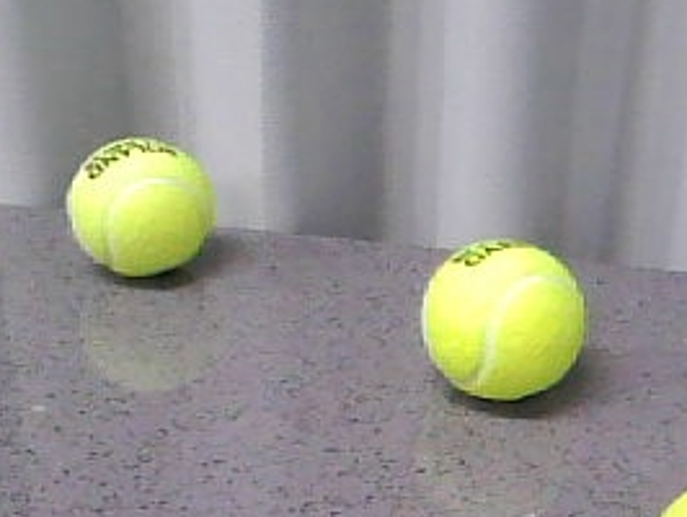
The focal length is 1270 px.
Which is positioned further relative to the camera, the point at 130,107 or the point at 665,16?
the point at 130,107

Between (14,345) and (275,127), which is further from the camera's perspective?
(275,127)

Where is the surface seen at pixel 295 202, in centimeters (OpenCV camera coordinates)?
(-2.6, -3.0, 69.4)

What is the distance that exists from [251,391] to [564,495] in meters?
0.142

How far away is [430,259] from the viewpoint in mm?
662

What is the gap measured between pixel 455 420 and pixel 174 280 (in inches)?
7.25

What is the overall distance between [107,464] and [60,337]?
110 mm

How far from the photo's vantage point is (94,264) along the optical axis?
2.132 ft

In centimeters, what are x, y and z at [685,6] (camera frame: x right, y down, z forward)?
(17.0, -12.4, 63.1)

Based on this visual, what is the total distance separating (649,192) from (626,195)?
0.013m

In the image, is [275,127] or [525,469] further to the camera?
[275,127]

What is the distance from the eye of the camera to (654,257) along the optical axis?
2.245 feet

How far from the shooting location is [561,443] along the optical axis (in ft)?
1.642

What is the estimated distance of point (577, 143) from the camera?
2.205 ft

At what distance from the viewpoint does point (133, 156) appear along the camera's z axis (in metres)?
0.612

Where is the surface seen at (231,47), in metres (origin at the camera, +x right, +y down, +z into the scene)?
(-0.057, -0.107, 0.659)

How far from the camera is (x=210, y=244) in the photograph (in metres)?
0.676

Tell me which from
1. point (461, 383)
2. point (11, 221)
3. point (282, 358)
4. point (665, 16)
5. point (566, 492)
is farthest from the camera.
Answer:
point (11, 221)

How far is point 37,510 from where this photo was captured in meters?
0.457

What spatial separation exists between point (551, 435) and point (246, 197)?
9.89 inches

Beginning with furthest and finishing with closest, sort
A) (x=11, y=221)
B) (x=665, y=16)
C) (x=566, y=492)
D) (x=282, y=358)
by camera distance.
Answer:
(x=11, y=221) → (x=665, y=16) → (x=282, y=358) → (x=566, y=492)

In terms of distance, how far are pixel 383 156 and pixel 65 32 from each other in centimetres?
18.1

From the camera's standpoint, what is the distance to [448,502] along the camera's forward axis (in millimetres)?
463
